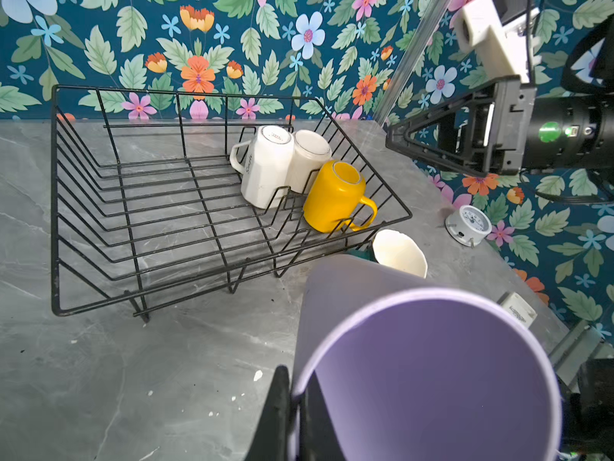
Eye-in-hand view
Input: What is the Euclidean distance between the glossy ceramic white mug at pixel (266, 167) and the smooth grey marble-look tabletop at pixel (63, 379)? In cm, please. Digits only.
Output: 33.3
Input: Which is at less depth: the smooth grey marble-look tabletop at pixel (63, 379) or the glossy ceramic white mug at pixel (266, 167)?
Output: smooth grey marble-look tabletop
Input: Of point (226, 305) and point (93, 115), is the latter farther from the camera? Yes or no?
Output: Yes.
